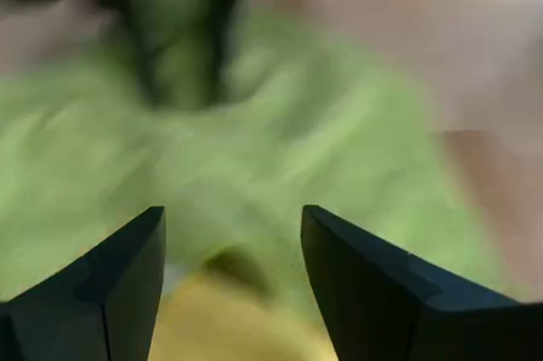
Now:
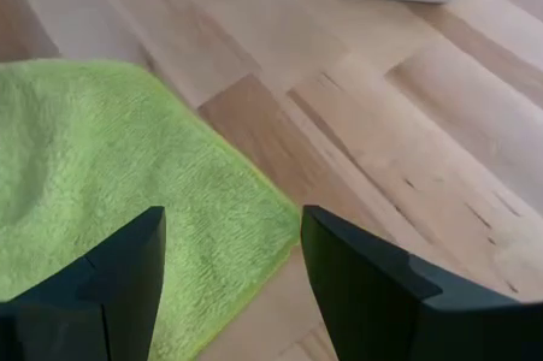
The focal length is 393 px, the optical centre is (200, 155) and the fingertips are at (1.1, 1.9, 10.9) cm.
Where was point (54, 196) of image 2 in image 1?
[308, 144]
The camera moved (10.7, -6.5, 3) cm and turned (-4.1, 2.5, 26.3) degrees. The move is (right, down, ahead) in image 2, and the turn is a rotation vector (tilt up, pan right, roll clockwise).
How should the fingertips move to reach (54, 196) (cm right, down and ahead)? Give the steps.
Same point in image 1: (308, 144)
Lens distortion: small
Without the rotation = (308, 144) rotated by (4.1, -2.5, -26.3) degrees = (269, 74)
Parallax in x = 269 - 54 = 215 px
Pixels from centre = 269 - 200 = 69 px
Depth = (focal length * move right - pixels from centre * move ahead) / parallax = (393 * 10.7 - 69 * 3) / 215 = (4205.1 - 207) / 215 = 3998.1 / 215 = 18.6 cm
Right of the camera = (x - centre x) * depth / focal length = (54 - 200) * 18.6 / 393 = -6.9 cm
Down from the camera = (y - centre y) * depth / focal length = (196 - 155) * 18.6 / 393 = 1.9 cm
From the fingertips = (right, down, depth) - fingertips = (-6.9, 1.9, 18.6) - (1.1, 1.9, 10.9) = (-8.0, 0.0, 7.7) cm
Would the fingertips close on that exact spot? no
